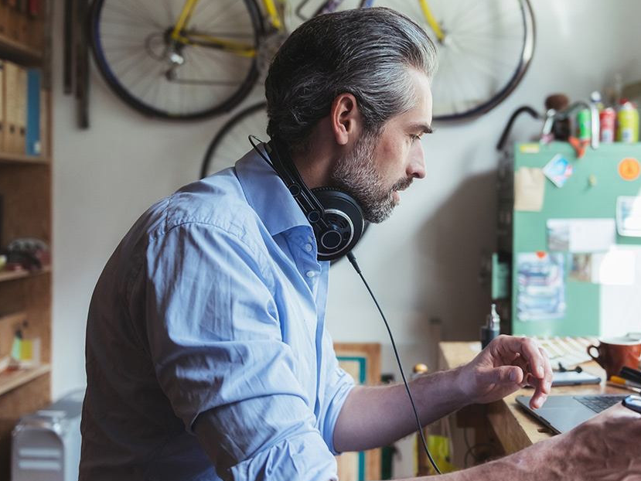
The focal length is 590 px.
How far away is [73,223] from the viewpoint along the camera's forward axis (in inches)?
106

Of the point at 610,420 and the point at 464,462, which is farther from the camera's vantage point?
the point at 464,462

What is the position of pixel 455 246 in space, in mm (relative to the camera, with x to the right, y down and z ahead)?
(569, 24, 2477)

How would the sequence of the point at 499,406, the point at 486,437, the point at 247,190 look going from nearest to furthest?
the point at 247,190 < the point at 499,406 < the point at 486,437

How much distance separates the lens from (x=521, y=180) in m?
1.98

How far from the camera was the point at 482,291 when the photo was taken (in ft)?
8.09

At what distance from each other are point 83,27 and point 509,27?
1819mm

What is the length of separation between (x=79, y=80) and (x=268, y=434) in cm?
240

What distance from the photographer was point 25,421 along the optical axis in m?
2.35

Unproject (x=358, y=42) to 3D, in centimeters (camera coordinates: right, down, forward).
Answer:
(6, -33, 100)

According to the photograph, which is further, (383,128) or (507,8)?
(507,8)

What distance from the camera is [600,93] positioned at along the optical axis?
235cm

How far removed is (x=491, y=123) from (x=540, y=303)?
817 mm

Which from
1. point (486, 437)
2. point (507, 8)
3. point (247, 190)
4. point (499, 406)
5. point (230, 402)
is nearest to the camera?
point (230, 402)

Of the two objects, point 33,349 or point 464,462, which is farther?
point 33,349

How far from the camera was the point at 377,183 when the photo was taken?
42.3 inches

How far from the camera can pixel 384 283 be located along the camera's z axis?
98.7 inches

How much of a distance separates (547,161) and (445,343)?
2.33 ft

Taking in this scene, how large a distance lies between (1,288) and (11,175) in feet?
1.61

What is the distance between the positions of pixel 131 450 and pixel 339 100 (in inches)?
24.9

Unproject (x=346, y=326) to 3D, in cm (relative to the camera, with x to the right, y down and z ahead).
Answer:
(11, 37, 254)

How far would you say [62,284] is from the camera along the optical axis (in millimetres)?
2709

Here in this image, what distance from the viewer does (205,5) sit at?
8.41 ft
